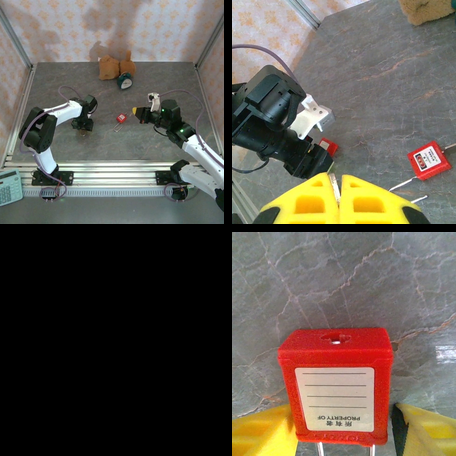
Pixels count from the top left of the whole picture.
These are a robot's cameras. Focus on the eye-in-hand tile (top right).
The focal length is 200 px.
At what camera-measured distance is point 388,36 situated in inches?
19.41

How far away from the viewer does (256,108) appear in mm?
258

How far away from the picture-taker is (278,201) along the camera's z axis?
0.067 m

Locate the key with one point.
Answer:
(335, 187)

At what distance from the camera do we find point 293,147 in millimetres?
328

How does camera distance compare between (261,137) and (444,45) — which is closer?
(261,137)

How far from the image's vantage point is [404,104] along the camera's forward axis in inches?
14.44

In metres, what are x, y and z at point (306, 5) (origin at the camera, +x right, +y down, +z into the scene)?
(-0.154, -0.440, 0.805)

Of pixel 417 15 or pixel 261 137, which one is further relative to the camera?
pixel 417 15

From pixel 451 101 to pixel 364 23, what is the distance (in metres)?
0.393

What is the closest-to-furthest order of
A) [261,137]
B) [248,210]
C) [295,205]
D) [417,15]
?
1. [295,205]
2. [261,137]
3. [417,15]
4. [248,210]

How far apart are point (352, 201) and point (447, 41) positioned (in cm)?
39.7

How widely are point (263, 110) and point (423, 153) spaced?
23.0 centimetres

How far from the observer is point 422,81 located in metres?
0.367

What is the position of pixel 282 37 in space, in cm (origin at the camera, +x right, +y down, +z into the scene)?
(-24.9, -30.2, 78.4)

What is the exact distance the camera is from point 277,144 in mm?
306

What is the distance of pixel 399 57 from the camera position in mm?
433

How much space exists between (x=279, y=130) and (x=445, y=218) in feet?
0.820
